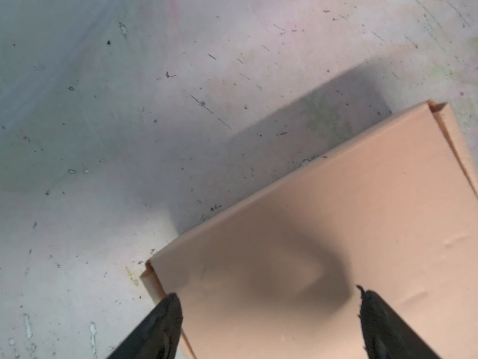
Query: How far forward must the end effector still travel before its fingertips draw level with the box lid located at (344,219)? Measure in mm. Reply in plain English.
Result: Still 16 millimeters.
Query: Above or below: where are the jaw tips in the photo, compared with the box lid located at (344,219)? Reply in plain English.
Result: The jaw tips appear below the box lid located at (344,219) in the photo.
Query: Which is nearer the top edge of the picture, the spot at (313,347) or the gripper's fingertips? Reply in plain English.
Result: The gripper's fingertips are closer to the top edge than the spot at (313,347).
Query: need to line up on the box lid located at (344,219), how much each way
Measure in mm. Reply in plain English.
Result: Go 30 millimeters right and 22 millimeters up.
